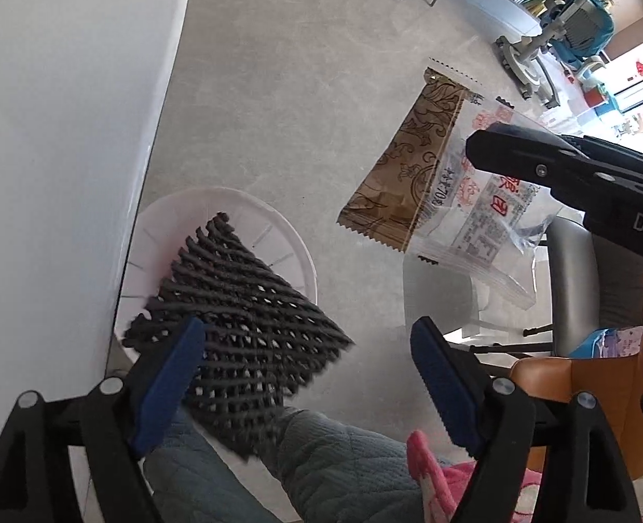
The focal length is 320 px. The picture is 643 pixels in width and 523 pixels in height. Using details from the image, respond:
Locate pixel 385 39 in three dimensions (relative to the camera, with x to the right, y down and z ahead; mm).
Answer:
(310, -1014, 1198)

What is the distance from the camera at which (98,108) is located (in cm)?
12.4

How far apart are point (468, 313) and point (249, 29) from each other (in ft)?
4.652

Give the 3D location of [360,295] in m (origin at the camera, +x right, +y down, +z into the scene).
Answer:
(0.121, 0.105, 0.984)

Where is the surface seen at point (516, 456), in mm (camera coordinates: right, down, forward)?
(43, 43, 50)

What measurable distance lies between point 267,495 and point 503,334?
119.7 cm

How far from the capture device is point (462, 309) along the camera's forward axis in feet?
3.928

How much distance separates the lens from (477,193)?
0.494 ft

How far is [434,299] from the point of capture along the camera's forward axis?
1.135 m

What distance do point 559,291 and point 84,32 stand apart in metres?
1.113

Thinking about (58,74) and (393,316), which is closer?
(58,74)

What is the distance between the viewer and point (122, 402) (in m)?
0.064

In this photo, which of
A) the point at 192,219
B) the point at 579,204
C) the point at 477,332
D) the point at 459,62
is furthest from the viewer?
the point at 459,62

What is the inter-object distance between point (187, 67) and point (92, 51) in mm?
946

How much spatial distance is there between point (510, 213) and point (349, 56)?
48.75 inches

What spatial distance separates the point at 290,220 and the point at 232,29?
30.54 inches

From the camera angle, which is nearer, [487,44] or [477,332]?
[477,332]

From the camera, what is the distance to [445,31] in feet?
4.624

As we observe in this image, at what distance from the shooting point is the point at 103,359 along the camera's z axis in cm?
11.6

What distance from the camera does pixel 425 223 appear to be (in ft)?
0.517

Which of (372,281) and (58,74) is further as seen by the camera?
(372,281)

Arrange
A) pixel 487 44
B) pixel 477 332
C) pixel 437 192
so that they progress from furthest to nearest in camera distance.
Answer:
pixel 487 44
pixel 477 332
pixel 437 192

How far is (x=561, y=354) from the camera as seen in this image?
0.747 meters
